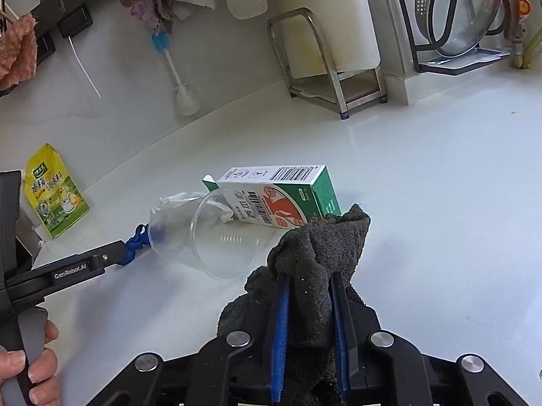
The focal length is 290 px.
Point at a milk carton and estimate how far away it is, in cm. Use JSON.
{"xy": [287, 196], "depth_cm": 22.1}
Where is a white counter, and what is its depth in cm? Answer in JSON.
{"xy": [474, 186], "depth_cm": 22.3}
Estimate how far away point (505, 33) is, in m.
0.256
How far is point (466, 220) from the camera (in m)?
0.199
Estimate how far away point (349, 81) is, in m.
0.410
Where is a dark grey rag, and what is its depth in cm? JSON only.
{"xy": [321, 267], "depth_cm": 11.2}
